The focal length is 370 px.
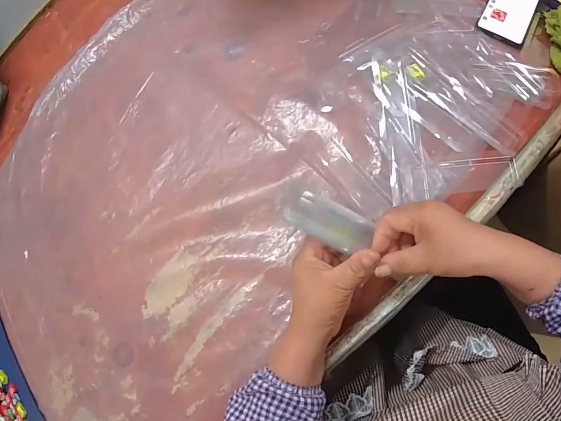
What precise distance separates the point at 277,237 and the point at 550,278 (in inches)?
11.86

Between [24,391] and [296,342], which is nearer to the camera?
[296,342]

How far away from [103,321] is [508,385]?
51.2 cm

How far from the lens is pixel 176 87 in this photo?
55.3 centimetres

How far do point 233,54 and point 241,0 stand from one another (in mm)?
134

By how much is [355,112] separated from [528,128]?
0.733 ft

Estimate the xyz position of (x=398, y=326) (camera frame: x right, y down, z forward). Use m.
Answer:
(0.172, 0.171, 0.510)

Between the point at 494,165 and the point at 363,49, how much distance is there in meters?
0.232

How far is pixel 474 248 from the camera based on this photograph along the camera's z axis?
0.276 metres

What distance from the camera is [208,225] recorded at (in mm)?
475

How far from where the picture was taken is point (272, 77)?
0.508m

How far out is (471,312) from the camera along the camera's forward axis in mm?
1118

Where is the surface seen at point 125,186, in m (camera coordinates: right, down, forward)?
(-0.238, -0.039, 0.533)

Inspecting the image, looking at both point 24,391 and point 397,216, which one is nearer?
point 397,216

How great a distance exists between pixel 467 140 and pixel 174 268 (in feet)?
1.324

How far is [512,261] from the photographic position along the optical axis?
10.44 inches

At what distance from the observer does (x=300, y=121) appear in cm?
47.1

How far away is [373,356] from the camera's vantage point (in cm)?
47.6

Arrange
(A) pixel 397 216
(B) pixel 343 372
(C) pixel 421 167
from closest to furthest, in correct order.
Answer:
1. (A) pixel 397 216
2. (C) pixel 421 167
3. (B) pixel 343 372

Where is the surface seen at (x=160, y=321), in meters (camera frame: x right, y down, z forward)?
(-0.162, 0.144, 0.461)

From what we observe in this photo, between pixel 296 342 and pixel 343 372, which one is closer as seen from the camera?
pixel 296 342

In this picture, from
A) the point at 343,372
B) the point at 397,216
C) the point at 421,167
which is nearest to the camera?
the point at 397,216

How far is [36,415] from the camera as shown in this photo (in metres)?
0.484
